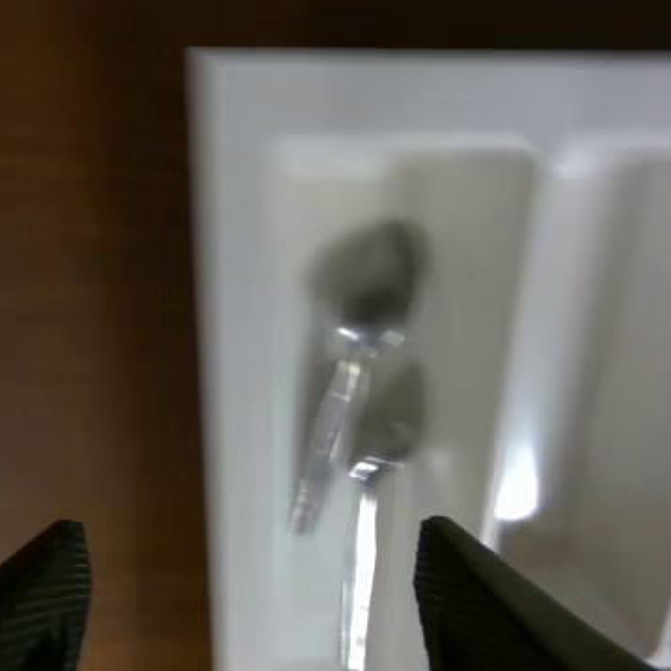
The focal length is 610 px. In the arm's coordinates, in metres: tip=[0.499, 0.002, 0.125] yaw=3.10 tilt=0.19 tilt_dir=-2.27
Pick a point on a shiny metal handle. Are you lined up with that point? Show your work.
Shiny metal handle: at (340, 410)
Spot straight below the gripper: (220, 364)
Gap right in the picture ≈ 0.049 m
Gap up in the picture ≈ -0.037 m
Picture right, in the arm's axes = (cos(yaw), sin(yaw)) = (cos(3.10), sin(3.10)) = (-0.999, 0.042)
Picture up, in the arm's axes = (-sin(yaw), cos(yaw)) = (-0.042, -0.999)
Move = gap right * picture right + gap up * picture up = 0.049 * (-0.999, 0.042) + (-0.037) * (-0.042, -0.999) = (-0.047, 0.039) m
New position = tip + move = (0.499, 0.002) + (-0.047, 0.039) = (0.452, 0.041) m
Length of the move = sqrt((-0.047)^2 + 0.039^2) = 0.061 m
Lined up (within 0.02 m)? 0.061 >= 0.02, so no
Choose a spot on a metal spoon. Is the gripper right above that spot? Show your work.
Metal spoon: at (369, 271)
Spot straight below the gripper: (220, 364)
Gap right in the picture ≈ 0.056 m
Gap up in the picture ≈ 0.018 m
Picture right, in the arm's axes = (cos(yaw), sin(yaw)) = (cos(3.10), sin(3.10)) = (-0.999, 0.042)
Picture up, in the arm's axes = (-sin(yaw), cos(yaw)) = (-0.042, -0.999)
Move = gap right * picture right + gap up * picture up = 0.056 * (-0.999, 0.042) + 0.018 * (-0.042, -0.999) = (-0.057, -0.016) m
New position = tip + move = (0.499, 0.002) + (-0.057, -0.016) = (0.442, -0.014) m
Length of the move = sqrt((-0.057)^2 + (-0.016)^2) = 0.059 m
Lined up (within 0.02 m)? 0.059 >= 0.02, so no
